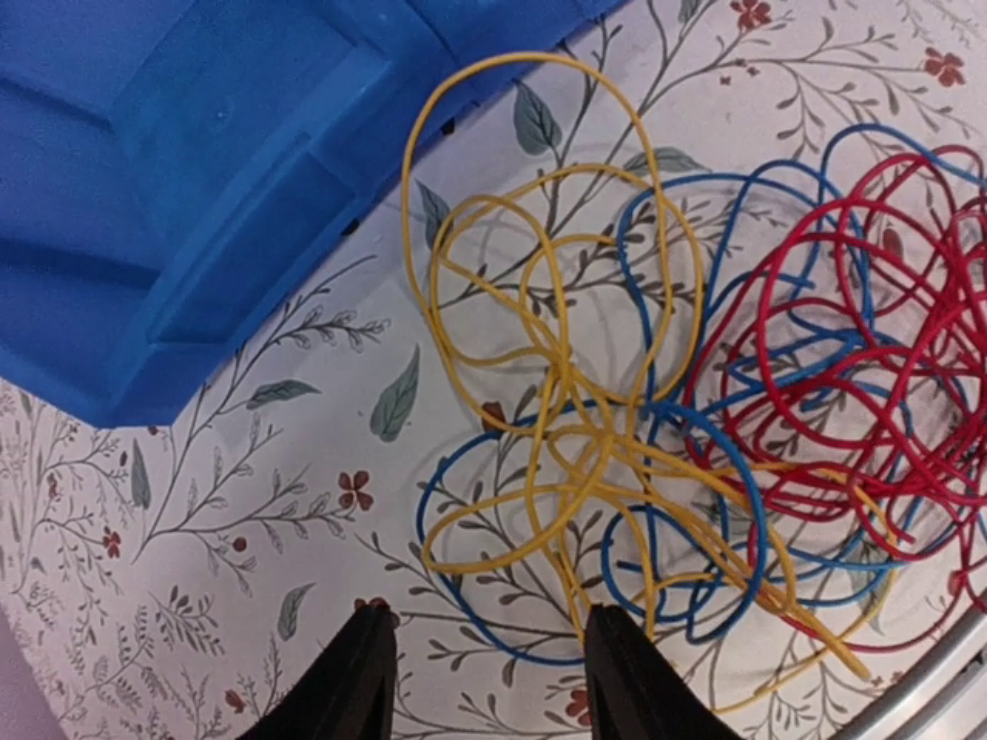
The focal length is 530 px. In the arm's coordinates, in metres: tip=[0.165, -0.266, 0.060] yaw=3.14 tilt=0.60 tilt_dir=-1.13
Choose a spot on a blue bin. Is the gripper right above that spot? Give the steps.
Blue bin: at (196, 145)
Spot straight below the gripper: (543, 558)
Error right in the picture ≈ -0.154 m
Error up in the picture ≈ 0.161 m
Picture right, in the arm's axes = (cos(yaw), sin(yaw)) = (cos(3.14), sin(3.14)) = (-1.000, 0.002)
Picture up, in the arm's axes = (-sin(yaw), cos(yaw)) = (-0.002, -1.000)
Move = error right × picture right + error up × picture up = -0.154 × (-1.000, 0.002) + 0.161 × (-0.002, -1.000) = (0.154, -0.161) m
Goal = tip + move = (0.165, -0.266) + (0.154, -0.161) = (0.319, -0.427) m
Distance to move = √(0.154² + (-0.161)²) = 0.223 m
Lined up (within 0.02 m)? 0.223 ≥ 0.02, so no
